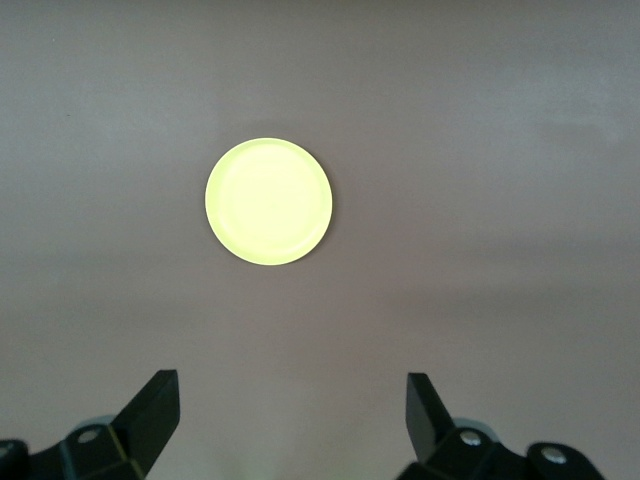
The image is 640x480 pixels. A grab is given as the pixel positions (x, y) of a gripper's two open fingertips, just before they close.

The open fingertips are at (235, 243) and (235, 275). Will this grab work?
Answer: No

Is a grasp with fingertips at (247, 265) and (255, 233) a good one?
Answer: Yes

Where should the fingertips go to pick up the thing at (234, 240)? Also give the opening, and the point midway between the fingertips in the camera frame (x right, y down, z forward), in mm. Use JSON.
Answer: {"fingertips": [[268, 235], [271, 268]], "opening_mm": 51, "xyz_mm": [-80, 16, 592]}

